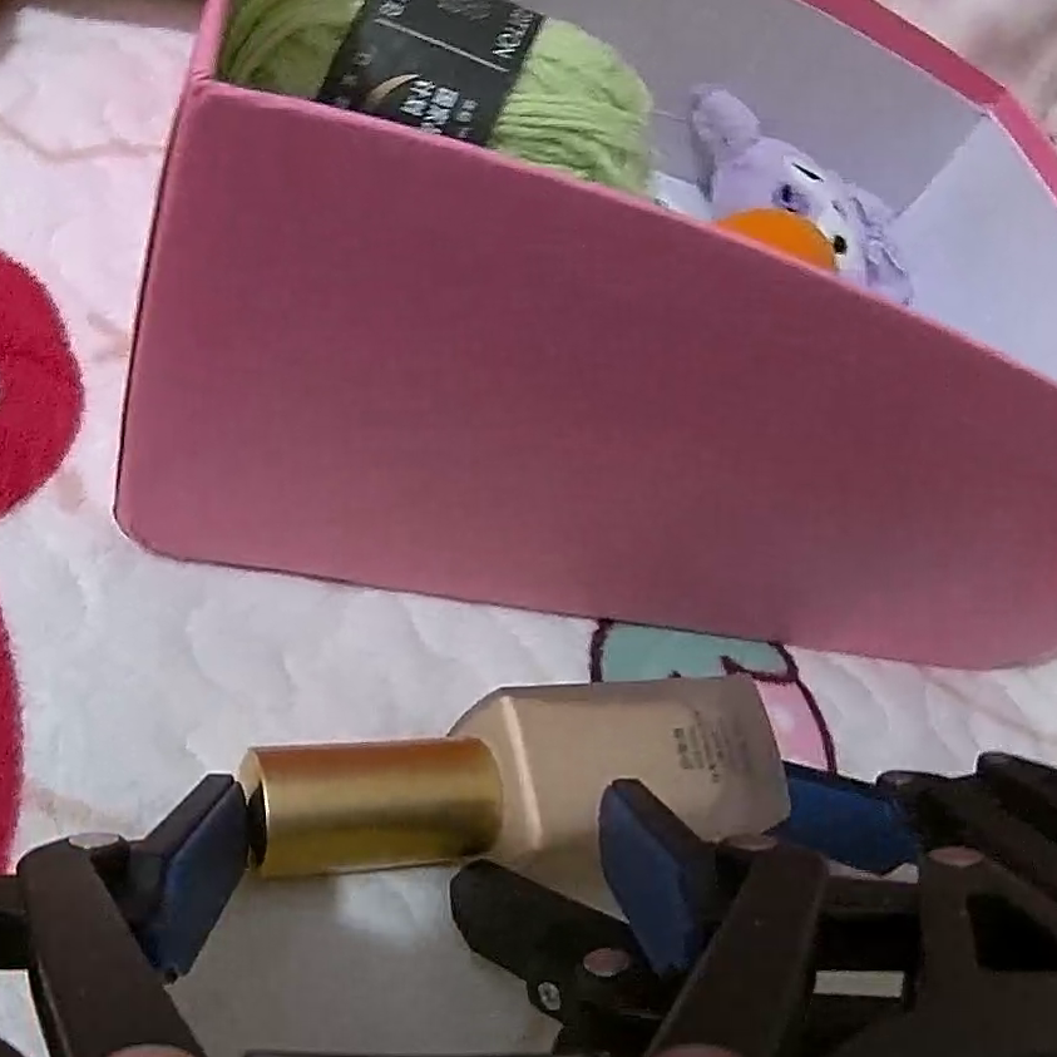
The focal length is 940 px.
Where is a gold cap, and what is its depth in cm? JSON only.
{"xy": [357, 805], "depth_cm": 15.6}
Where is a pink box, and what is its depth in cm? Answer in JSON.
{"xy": [426, 364], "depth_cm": 14.0}
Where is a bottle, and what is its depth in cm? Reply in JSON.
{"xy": [510, 789], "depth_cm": 16.6}
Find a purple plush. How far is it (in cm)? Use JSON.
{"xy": [755, 172], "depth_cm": 29.2}
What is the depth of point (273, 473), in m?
0.164
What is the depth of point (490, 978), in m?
0.166
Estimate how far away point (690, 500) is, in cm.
17.5
